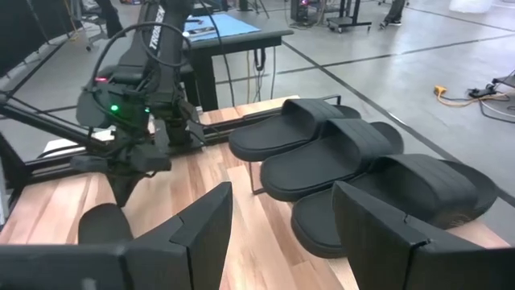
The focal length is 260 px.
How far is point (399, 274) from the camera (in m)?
0.064
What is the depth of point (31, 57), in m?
3.699
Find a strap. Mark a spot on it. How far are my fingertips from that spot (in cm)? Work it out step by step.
Where the fingertips would meet: at (283, 191), depth: about 10.9 cm
Strap: at (372, 144), depth: about 35.1 cm
Ahead = object depth - fingertip depth = 35.1 - 10.9 = 24.2 cm
Right of the fingertips: about 14.3 cm
Down from the fingertips: about -2.2 cm
Straight-line distance = sqrt(ahead^2 + right^2 + down^2) = sqrt(24.2^2 + 14.3^2 + (-2.2)^2) = 28.2 cm
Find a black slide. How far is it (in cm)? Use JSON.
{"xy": [265, 139], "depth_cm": 40.7}
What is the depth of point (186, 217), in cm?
7.2
